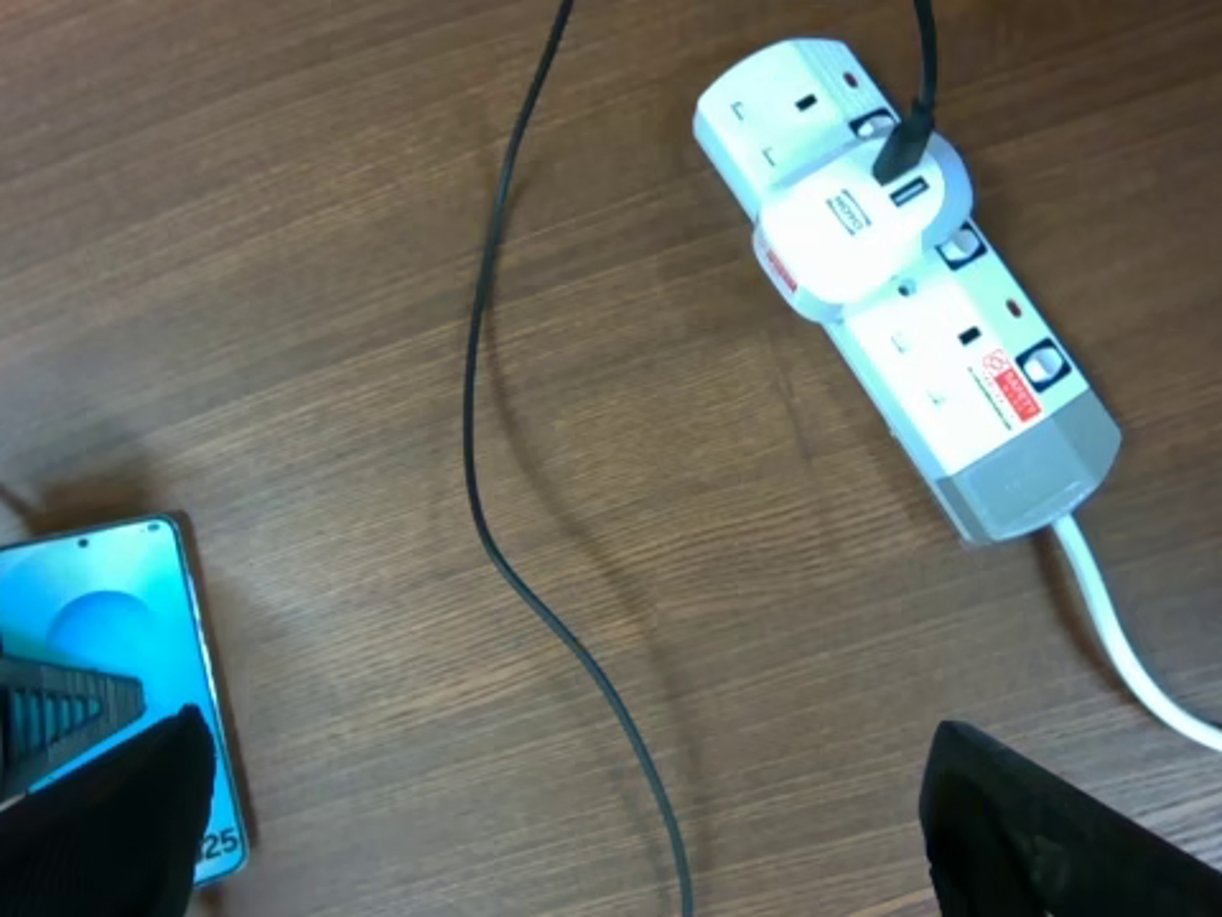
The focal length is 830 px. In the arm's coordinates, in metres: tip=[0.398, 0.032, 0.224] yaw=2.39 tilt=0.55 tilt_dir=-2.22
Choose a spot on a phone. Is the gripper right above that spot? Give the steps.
Phone: at (92, 589)
Where the gripper would land: (607, 616)
Gap right in the image: about -0.213 m
Gap up in the image: about 0.009 m
Image right, in the arm's axes = (cos(yaw), sin(yaw)) = (cos(2.39), sin(2.39)) = (-0.731, 0.683)
Image up, in the arm's axes = (-sin(yaw), cos(yaw)) = (-0.683, -0.731)
Move = gap right * image right + gap up * image up = -0.213 * (-0.731, 0.683) + 0.009 * (-0.683, -0.731) = (0.150, -0.152) m
Target = tip + move = (0.398, 0.032) + (0.150, -0.152) = (0.548, -0.120) m
Distance to move = sqrt(0.150^2 + (-0.152)^2) = 0.214 m
Lined up (within 0.02 m)? 0.214 >= 0.02, so no
